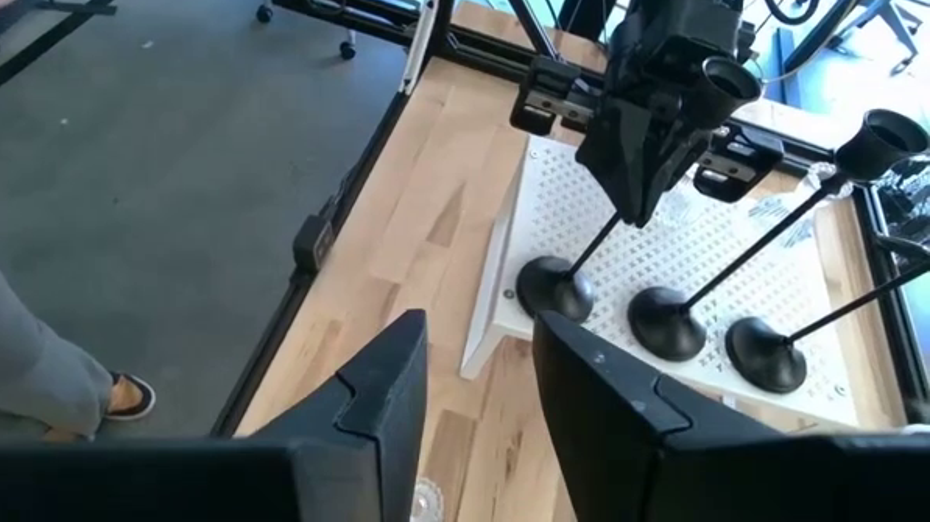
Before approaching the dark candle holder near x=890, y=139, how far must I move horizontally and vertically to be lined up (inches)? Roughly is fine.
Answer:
8 in to the right, 1 in up
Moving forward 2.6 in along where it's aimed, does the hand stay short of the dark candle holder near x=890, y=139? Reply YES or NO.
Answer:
YES
